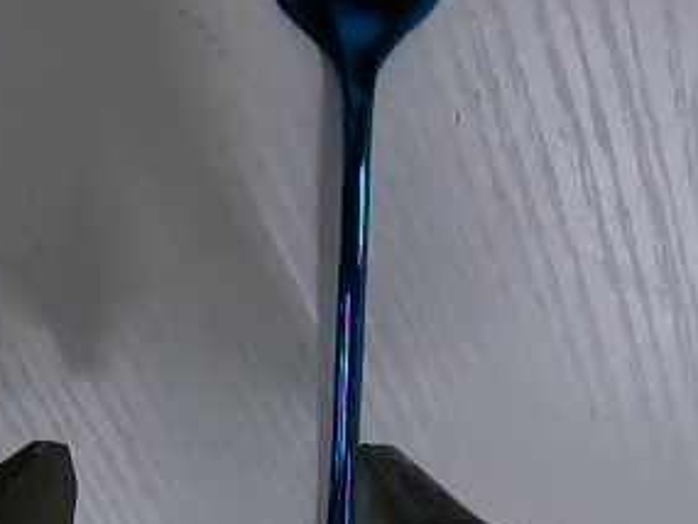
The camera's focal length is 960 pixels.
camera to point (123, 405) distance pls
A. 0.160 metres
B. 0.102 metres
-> A.
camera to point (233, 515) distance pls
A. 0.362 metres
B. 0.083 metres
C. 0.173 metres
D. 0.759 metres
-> C.
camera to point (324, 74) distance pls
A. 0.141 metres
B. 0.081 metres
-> A.
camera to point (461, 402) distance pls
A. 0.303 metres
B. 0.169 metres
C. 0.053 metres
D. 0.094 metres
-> B.
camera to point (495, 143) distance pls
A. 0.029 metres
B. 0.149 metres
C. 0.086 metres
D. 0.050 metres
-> B.
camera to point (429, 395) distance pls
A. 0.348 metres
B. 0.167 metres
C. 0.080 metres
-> B.
